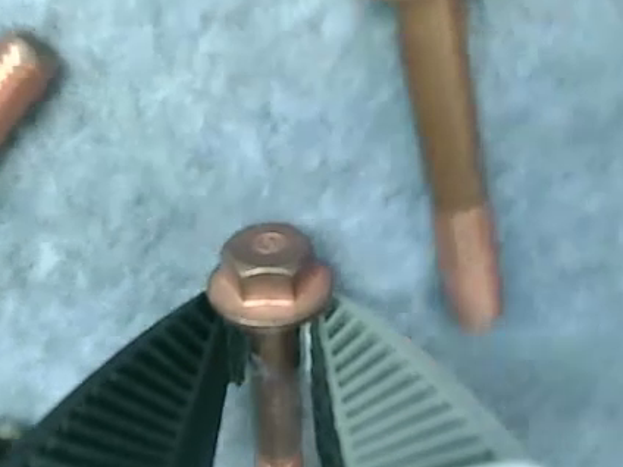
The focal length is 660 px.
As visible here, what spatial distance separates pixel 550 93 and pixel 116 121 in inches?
2.74

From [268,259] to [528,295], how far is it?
0.05 metres

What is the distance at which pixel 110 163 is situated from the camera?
0.11 metres

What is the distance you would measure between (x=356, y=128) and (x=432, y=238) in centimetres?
2.5

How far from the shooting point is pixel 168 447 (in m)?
0.09

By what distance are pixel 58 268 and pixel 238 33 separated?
5.6 cm

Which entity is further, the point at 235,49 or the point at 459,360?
the point at 459,360

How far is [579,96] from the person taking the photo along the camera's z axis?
104 mm

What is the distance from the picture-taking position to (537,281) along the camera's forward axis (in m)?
0.12

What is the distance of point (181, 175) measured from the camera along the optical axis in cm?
11.2

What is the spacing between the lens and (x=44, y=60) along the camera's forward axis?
9.9 cm

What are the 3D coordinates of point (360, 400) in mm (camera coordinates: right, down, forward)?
(7, 24, 98)

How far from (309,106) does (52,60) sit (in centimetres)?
4.1

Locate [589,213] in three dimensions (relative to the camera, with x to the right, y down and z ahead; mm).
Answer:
(48, -3, 115)

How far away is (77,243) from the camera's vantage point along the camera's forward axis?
11.9 centimetres

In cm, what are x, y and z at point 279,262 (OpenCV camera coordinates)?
(-0.5, 0.5, 10.8)

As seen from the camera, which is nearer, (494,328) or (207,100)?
(207,100)

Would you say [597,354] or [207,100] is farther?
[597,354]

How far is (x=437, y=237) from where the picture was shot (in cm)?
11.5

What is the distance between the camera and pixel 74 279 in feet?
0.41

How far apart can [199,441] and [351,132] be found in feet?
0.18
